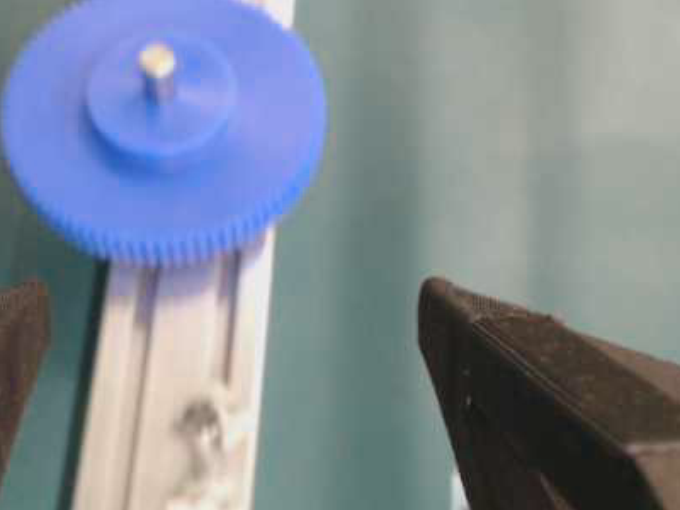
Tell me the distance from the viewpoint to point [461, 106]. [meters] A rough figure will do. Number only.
0.47
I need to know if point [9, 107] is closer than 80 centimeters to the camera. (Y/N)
Y.
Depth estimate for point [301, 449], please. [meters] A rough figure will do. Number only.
0.39
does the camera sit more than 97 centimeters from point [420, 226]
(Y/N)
N.
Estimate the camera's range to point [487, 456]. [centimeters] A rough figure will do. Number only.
14
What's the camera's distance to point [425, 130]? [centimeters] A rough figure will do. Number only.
46
